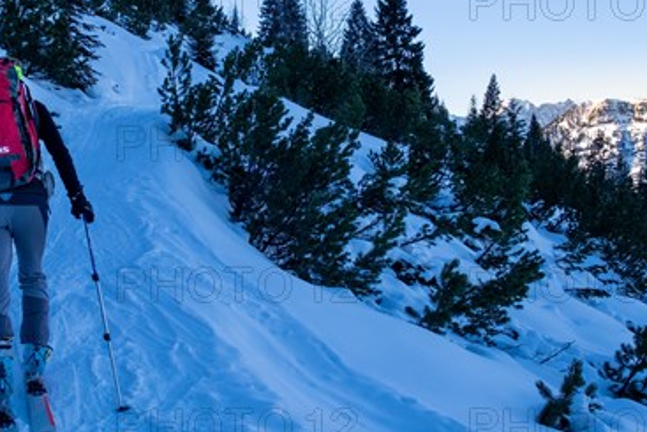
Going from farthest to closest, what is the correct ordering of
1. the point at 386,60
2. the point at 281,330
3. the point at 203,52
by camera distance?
the point at 386,60, the point at 203,52, the point at 281,330

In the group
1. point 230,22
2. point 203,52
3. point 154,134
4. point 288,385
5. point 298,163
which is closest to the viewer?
point 288,385

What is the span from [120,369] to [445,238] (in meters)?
9.02

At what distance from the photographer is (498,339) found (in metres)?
10.7

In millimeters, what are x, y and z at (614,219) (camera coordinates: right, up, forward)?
(10642, -93, 21631)

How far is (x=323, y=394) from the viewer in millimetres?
4886

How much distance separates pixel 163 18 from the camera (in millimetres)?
31840

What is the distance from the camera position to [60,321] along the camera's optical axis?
16.0 feet

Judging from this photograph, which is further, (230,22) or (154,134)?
(230,22)

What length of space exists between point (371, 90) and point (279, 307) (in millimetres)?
20378

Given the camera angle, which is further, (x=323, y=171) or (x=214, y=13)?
(x=214, y=13)

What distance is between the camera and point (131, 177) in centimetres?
947

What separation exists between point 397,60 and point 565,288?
23270 mm

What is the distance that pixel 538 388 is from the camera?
6.14 m

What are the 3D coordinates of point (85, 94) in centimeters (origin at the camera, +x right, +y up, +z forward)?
(-691, 353, 1595)

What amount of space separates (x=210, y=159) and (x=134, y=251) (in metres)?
4.69

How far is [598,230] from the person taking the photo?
858 inches

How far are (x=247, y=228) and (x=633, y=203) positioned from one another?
2053cm

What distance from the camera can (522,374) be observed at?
760 cm

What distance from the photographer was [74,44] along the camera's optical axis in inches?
577

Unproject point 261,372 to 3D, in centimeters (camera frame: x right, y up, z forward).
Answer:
(-51, -126, 463)

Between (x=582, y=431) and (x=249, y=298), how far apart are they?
3499 millimetres
